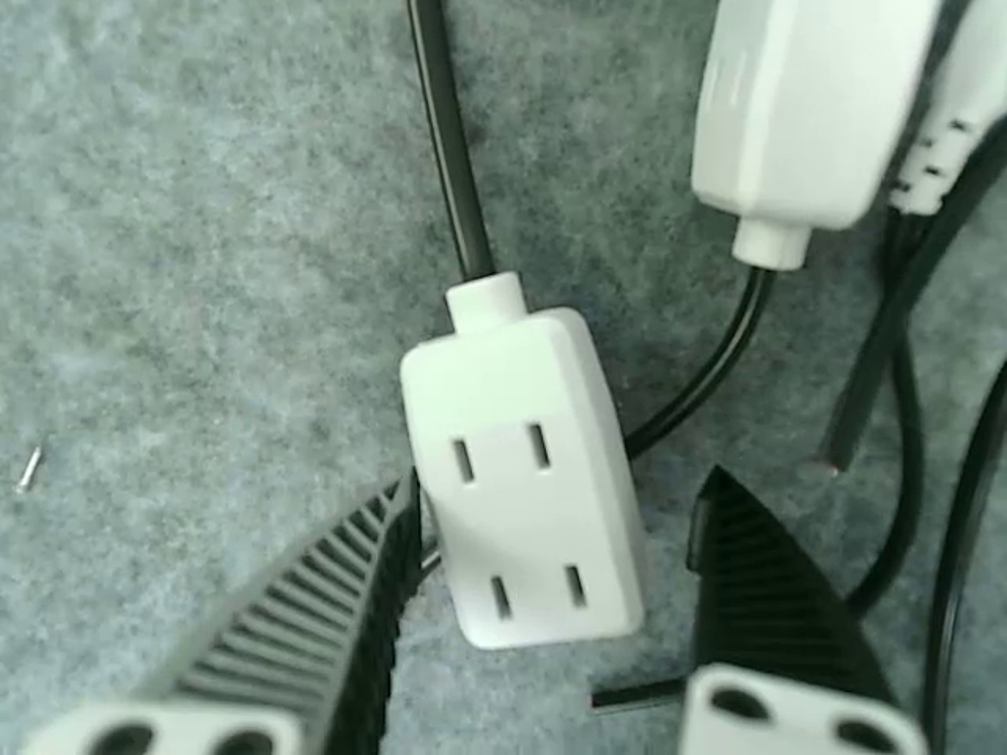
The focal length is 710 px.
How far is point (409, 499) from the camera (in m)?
0.107
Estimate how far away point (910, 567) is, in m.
0.125
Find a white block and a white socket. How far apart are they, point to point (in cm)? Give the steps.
White block: pixel (803, 110), depth ~ 8.3 cm
White socket: pixel (527, 521), depth ~ 9.6 cm
Offset in the image plane ~ 5.9 cm
Depth offset = 9.6 - 8.3 = 1.3 cm
Distance = sqrt(offset in the image plane**2 + depth offset**2) = sqrt(5.9**2 + 1.3**2) = 6.0 cm
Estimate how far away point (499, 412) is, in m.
0.094
